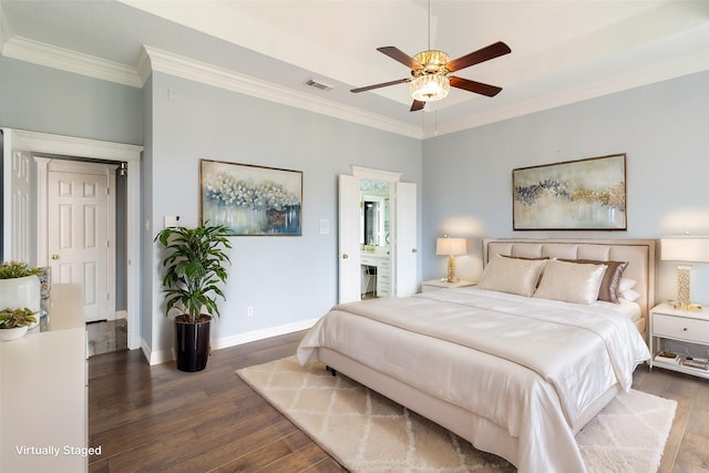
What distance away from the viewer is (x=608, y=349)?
2324 mm

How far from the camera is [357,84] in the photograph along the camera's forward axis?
4145 mm

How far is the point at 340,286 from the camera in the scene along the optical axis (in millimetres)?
4898

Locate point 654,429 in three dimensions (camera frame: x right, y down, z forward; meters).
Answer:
(1.95, 1.26, 2.31)

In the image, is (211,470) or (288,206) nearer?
(211,470)

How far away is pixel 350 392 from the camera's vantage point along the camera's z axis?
284 centimetres

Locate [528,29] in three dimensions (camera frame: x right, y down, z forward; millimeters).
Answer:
(1822, -2163, 3701)

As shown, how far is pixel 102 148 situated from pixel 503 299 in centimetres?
425

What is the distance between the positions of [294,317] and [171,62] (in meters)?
3.08

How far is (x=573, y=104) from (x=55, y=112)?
5472mm

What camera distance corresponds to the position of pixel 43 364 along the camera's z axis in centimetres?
122

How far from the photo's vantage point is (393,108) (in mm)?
4855

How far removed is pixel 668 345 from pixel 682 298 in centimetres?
57

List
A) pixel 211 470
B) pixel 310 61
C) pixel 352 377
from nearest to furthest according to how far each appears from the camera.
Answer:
1. pixel 211 470
2. pixel 352 377
3. pixel 310 61

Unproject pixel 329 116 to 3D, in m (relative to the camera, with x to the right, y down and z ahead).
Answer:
(-0.33, -1.61, 4.76)

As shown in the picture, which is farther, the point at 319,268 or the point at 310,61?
the point at 319,268

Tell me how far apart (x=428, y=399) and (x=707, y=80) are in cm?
394

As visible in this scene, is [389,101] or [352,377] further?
[389,101]

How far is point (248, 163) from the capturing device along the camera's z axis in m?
4.04

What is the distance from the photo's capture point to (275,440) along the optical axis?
88.4 inches

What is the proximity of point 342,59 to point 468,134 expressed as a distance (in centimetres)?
226

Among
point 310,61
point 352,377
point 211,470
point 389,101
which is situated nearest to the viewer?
point 211,470

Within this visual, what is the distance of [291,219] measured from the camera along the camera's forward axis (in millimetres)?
4379
